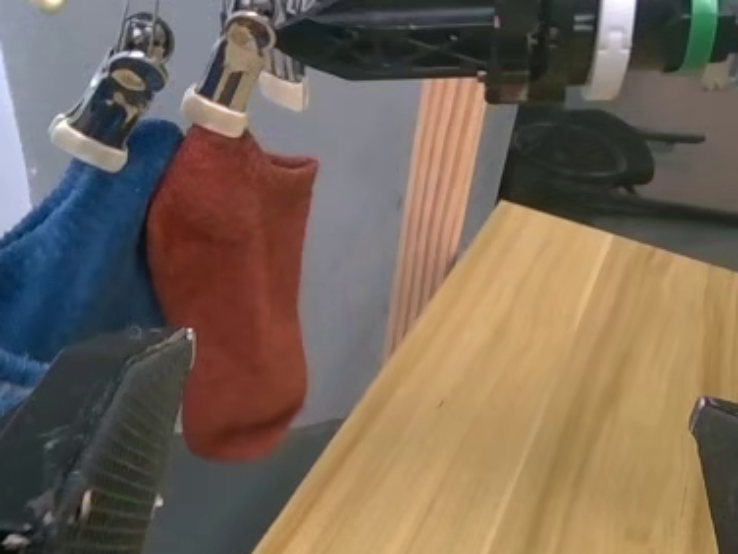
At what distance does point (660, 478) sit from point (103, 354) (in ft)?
1.228

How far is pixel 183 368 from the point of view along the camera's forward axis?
0.102 metres

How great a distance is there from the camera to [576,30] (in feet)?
0.752

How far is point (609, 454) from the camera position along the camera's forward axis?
0.407 meters

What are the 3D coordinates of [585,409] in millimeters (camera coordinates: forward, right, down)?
(434, 124, 76)

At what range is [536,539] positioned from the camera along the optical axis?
35.8 centimetres

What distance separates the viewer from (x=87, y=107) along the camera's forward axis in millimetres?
195

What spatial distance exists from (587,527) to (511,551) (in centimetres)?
4.3

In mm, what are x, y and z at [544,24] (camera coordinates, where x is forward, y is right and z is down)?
(228, 51, -73)

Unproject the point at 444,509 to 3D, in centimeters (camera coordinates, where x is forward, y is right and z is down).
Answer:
(36.6, 3.6, 11.2)

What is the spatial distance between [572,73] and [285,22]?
0.287ft

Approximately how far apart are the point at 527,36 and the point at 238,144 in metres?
0.090

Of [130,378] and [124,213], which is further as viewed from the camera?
[124,213]

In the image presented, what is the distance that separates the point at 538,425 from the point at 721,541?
33.0cm

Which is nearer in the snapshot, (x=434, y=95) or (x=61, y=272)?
(x=61, y=272)

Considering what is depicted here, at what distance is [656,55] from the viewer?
0.233 meters

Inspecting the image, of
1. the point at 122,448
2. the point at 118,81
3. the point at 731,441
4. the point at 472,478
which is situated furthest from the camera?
the point at 472,478

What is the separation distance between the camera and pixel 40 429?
0.070 metres

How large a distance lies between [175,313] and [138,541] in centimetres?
20.2

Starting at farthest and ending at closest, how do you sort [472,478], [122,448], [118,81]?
[472,478]
[118,81]
[122,448]

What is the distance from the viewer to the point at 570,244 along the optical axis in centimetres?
58.8

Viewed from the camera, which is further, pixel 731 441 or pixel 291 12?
pixel 291 12

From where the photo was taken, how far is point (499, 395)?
43.5 cm
